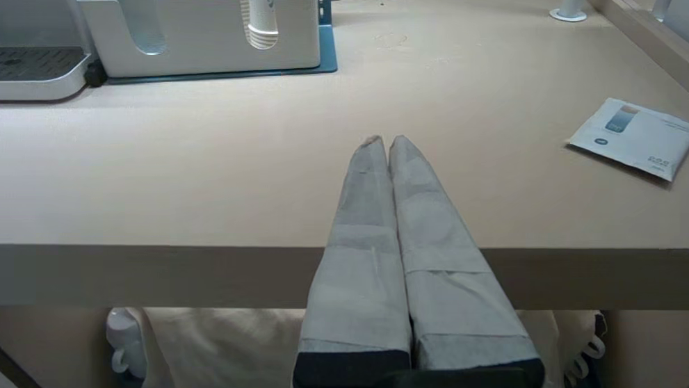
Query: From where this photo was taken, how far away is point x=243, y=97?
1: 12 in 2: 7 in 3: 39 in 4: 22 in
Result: 4: 22 in
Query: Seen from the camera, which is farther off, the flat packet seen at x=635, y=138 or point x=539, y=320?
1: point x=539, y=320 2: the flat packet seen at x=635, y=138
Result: 1: point x=539, y=320
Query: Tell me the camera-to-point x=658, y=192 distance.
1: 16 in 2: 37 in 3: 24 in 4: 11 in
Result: 1: 16 in
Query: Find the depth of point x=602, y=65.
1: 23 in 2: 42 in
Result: 1: 23 in
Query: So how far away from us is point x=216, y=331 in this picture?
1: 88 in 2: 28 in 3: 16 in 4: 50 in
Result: 2: 28 in
